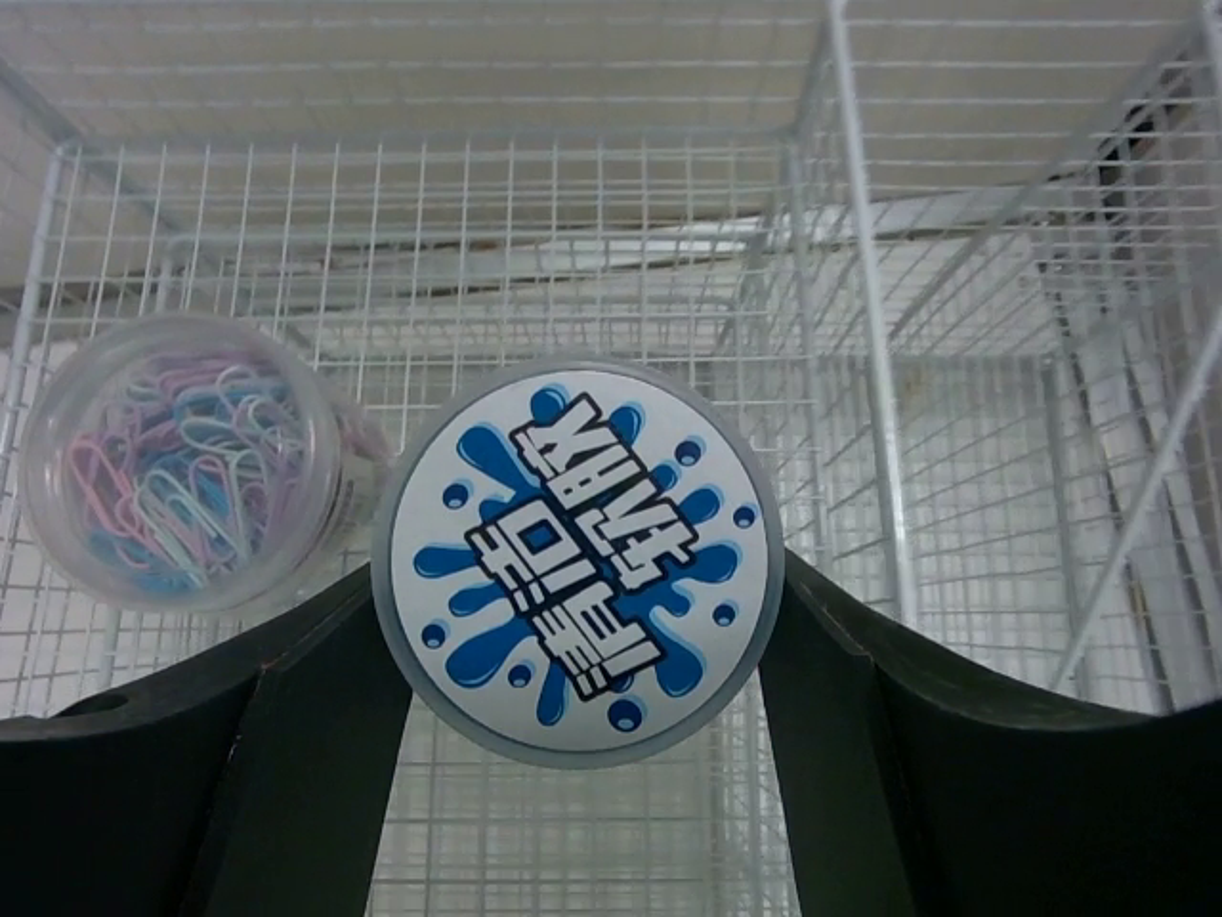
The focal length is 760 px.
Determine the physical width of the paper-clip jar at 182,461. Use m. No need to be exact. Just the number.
0.06
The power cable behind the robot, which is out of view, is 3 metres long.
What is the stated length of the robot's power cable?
3 metres
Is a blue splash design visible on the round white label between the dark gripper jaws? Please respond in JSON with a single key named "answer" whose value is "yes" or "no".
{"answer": "yes"}
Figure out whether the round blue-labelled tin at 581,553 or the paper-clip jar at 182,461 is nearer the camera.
round blue-labelled tin
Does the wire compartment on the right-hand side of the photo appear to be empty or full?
The wire compartment on the right appears to be empty.
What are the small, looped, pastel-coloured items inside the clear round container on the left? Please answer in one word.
Paperclips
